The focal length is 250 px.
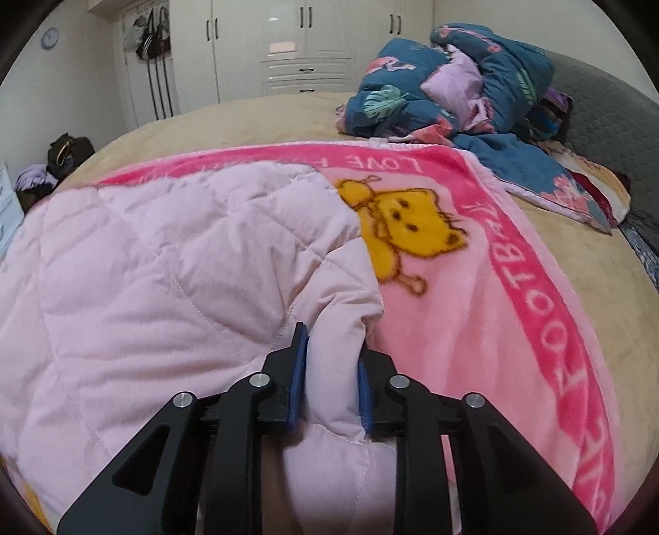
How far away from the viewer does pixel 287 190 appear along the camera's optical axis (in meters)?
0.161

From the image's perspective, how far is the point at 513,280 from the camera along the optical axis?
20.5 centimetres

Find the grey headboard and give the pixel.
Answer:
(609, 119)

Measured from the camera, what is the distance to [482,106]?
1.539 ft

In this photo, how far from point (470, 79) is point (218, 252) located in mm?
753

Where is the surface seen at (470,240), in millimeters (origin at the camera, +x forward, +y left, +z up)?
(229, -146, 32)

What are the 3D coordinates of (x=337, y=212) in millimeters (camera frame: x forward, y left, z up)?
(149, -6, 35)

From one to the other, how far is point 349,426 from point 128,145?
1.185 meters

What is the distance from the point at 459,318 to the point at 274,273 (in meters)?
0.145

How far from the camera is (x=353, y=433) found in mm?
65

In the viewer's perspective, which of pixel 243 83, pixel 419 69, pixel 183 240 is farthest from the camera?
pixel 243 83

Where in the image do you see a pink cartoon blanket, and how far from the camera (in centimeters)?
(473, 296), 18.8 centimeters

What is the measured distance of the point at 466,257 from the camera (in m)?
0.214

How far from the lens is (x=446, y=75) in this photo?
1.486 ft

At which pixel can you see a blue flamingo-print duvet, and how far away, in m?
(419,95), 0.461 m

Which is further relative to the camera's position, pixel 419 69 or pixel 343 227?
pixel 419 69

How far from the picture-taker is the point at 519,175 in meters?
0.376

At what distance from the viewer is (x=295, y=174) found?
0.620 feet

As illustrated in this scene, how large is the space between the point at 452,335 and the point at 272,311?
135 mm

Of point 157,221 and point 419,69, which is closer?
point 157,221
